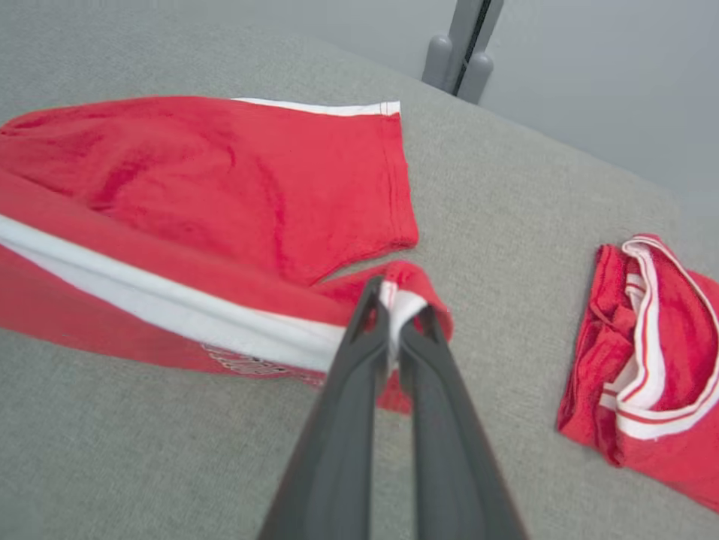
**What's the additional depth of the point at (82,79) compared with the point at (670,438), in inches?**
The point at (82,79) is farther by 5.1 inches.

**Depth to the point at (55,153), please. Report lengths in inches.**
I'd estimate 10.9 inches.

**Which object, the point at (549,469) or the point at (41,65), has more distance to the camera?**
The point at (41,65) is farther.

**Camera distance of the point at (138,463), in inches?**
It's 8.7 inches away.

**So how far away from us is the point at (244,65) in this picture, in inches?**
13.9 inches from the camera.

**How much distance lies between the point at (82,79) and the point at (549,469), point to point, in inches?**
Looks like 18.7 inches.

